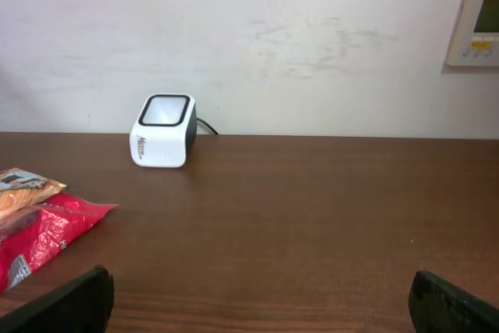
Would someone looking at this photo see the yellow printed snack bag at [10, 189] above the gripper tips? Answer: Yes.
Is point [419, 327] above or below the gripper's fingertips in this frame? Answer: In the frame, point [419, 327] is below the gripper's fingertips.
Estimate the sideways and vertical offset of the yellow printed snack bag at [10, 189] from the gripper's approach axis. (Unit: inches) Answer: Go 11.8 in left and 4.0 in down.
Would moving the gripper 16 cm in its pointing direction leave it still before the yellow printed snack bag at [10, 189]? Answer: yes
